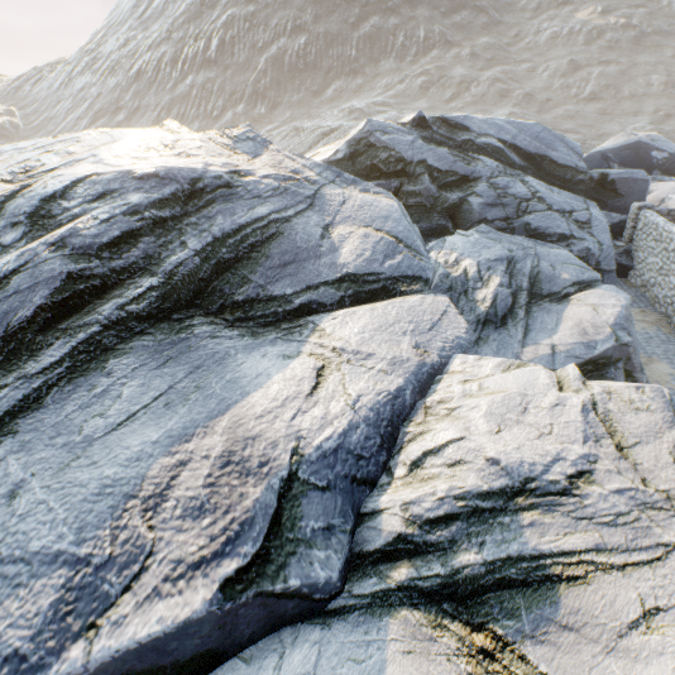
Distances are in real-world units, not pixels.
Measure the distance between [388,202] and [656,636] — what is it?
11.2 m

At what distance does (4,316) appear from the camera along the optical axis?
703cm

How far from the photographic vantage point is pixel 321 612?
197 inches

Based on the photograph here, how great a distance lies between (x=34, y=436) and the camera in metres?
6.15

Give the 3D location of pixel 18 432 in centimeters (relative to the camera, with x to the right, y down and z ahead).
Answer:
(-482, 142, 619)

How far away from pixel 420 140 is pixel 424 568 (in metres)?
17.5

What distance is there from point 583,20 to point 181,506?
331ft

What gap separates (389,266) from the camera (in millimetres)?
10225

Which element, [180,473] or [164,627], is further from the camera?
[180,473]

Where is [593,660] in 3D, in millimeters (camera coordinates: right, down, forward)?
(2391, 3001, 3972)

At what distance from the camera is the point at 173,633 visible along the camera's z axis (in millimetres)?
4164

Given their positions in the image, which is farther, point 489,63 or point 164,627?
point 489,63

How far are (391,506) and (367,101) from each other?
68510mm

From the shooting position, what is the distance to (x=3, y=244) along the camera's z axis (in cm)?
823

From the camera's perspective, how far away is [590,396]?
5.88 m

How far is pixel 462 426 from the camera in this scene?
595 centimetres

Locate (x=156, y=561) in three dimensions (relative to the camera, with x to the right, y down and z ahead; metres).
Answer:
(-2.00, 2.45, 4.60)

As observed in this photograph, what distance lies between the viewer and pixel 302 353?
7688mm

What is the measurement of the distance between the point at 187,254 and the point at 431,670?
818 cm

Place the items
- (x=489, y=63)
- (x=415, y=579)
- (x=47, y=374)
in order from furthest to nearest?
(x=489, y=63)
(x=47, y=374)
(x=415, y=579)

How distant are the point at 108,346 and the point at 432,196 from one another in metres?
14.2

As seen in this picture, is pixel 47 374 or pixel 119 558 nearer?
pixel 119 558

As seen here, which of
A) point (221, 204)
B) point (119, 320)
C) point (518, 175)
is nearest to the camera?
point (119, 320)
